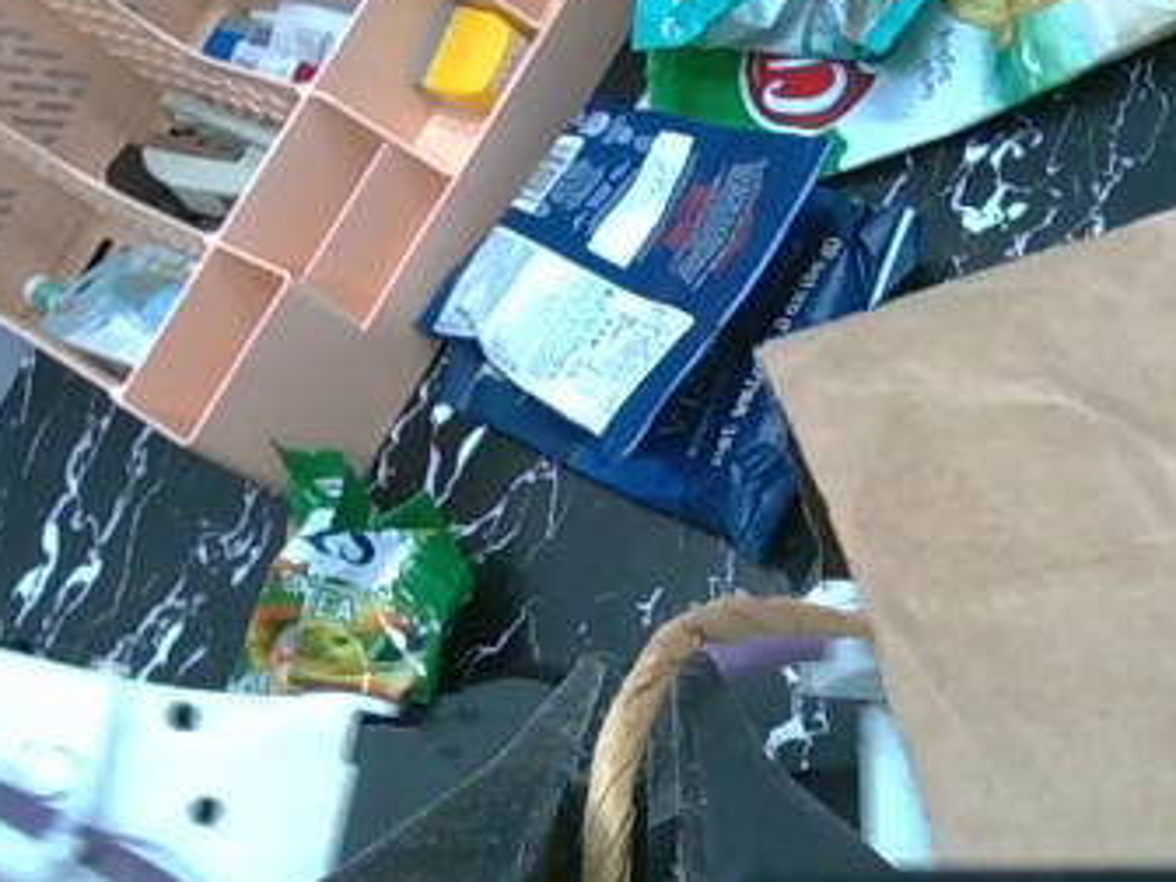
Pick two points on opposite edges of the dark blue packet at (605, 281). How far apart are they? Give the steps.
Actual span ≈ 12.8 cm
Edge pixels: (528, 389), (714, 131)
Span in pixels = √((714 - 528)² + (389 - 131)²) = 318 px
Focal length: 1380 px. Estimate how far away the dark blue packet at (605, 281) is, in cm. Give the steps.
Distance = focal length · actual span / span in pixels = 1380 · 12.8 / 318 = 55.5 cm
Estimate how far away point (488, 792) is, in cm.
9.9
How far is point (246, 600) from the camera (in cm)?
64.6
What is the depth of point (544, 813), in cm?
9.3
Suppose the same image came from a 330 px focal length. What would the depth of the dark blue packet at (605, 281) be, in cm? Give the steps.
Distance = focal length · actual span / span in pixels = 330 · 12.8 / 318 = 13.3 cm
